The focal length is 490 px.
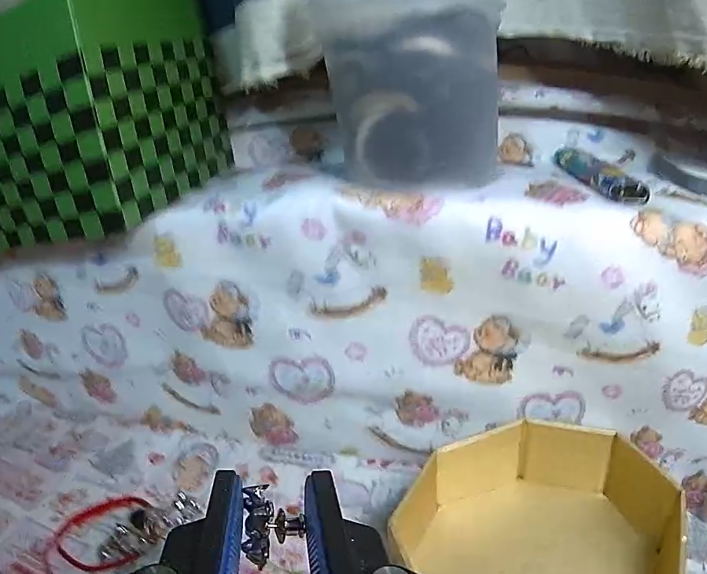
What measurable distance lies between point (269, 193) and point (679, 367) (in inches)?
8.47

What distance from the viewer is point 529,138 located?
27.2 cm

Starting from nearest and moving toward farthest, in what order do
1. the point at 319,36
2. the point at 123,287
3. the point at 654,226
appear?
1. the point at 654,226
2. the point at 319,36
3. the point at 123,287

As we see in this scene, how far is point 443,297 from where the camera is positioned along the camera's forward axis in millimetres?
215

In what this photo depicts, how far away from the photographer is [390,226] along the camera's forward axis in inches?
8.04

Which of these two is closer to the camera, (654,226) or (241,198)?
(654,226)

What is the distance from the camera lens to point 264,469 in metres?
0.251

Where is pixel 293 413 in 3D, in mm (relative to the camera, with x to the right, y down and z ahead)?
(-33, 70, 260)

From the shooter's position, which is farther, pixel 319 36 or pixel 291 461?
pixel 291 461

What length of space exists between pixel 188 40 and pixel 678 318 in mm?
300

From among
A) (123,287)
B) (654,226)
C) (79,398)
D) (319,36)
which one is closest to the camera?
(654,226)

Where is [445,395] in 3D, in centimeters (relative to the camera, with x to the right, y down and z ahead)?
(4.7, 5.3, 23.5)

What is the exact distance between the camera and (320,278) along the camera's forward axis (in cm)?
22.4

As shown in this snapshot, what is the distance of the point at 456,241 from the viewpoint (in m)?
0.198

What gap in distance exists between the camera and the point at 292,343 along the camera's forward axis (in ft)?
0.793

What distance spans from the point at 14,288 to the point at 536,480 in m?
0.343

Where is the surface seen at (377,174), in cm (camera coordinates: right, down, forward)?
(1.2, -5.2, 22.0)

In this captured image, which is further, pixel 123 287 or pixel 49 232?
pixel 123 287

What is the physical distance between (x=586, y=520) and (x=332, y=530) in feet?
0.557

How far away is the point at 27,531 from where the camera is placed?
19.9cm

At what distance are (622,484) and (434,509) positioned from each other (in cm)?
9.5

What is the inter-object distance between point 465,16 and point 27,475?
352 millimetres

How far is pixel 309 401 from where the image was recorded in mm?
254
